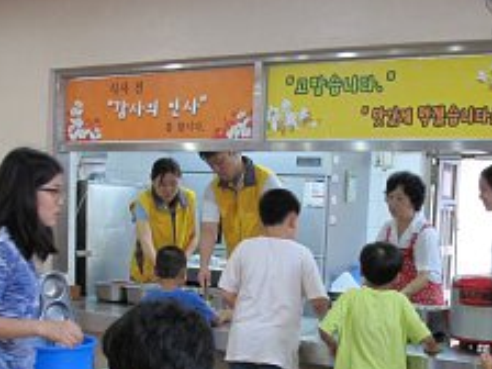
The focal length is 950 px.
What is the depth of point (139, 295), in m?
5.227
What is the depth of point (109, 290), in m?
5.359
